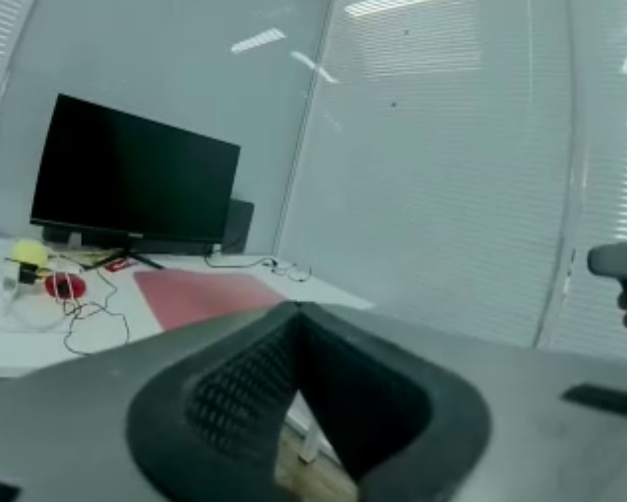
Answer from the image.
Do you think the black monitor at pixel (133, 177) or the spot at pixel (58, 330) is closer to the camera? the spot at pixel (58, 330)
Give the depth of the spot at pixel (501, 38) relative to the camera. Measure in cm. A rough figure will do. 83 cm
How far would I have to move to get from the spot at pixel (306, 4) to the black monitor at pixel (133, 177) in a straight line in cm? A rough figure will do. 123 cm
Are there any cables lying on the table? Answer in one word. Yes
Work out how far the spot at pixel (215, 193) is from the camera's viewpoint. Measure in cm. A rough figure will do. 99 cm
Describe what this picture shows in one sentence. A gripper's dark jaws are in the foreground, facing a white desk with a black monitor, a flat red mat, loose cables and small red and yellow items, with glass walls and blinds behind.
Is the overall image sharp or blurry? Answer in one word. Blurry
